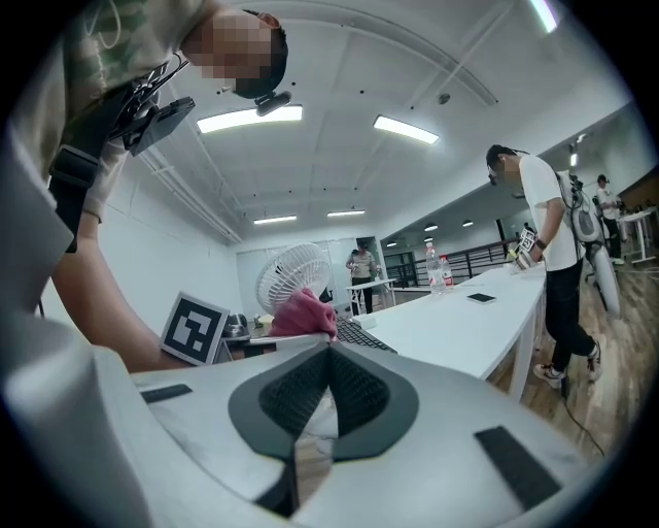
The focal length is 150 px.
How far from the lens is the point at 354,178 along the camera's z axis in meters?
4.052

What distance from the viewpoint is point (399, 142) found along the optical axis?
269.5 cm

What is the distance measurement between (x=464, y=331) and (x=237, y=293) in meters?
5.343

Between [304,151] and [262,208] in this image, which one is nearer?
[304,151]

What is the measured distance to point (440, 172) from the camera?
278.4cm

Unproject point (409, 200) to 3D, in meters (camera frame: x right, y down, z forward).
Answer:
(2.294, -1.709, 3.920)

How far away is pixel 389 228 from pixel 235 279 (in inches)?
211.81

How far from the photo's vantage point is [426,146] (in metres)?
2.713

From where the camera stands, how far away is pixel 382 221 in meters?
5.317

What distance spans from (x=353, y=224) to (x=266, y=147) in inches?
147.41

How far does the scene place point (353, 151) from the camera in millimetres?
2992

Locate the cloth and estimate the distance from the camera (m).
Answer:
[306,314], 0.179 m

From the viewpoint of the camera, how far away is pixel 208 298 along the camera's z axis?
116.09 inches

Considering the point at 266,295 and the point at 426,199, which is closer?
the point at 266,295

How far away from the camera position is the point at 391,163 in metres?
3.366

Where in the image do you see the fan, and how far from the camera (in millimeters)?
(290, 275), 231 millimeters

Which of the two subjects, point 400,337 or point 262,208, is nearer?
point 400,337

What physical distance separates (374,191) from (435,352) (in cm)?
516.7

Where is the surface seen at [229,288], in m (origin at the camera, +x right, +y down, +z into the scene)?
(-2.873, 0.789, 4.023)
